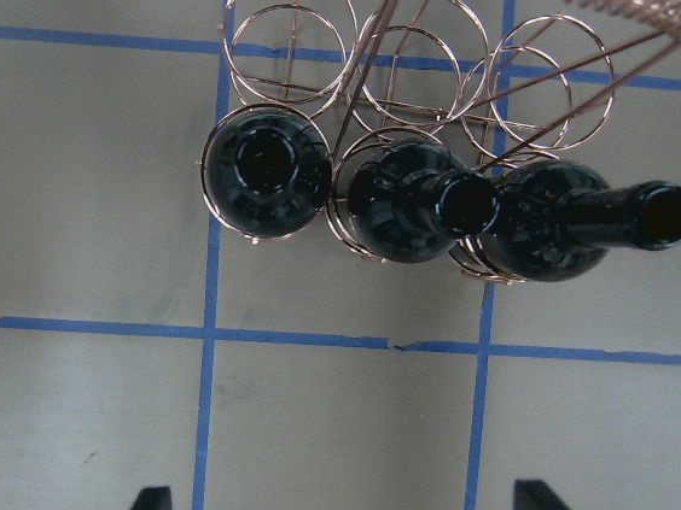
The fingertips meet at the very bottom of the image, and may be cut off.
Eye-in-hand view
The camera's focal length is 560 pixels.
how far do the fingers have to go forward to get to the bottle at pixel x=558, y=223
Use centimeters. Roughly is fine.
14 cm
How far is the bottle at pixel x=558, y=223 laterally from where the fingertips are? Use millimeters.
right by 127 mm
